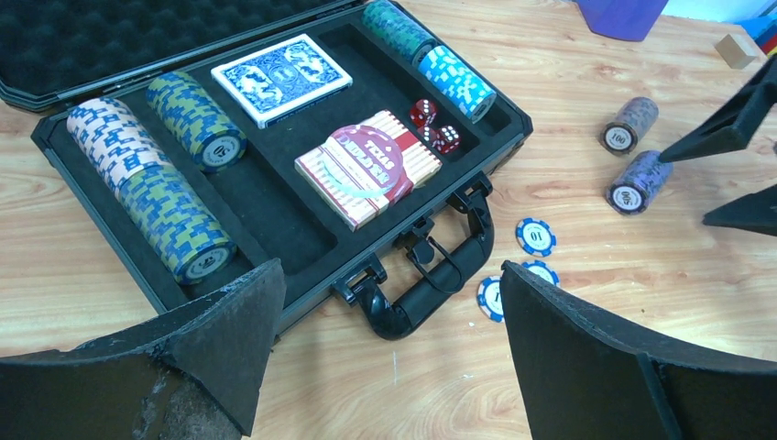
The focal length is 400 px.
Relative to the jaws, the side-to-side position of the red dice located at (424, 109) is twenty-six millimetres to the right.
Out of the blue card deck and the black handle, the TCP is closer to the black handle.
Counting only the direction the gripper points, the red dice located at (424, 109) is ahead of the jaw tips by two hundred fifteen millimetres.
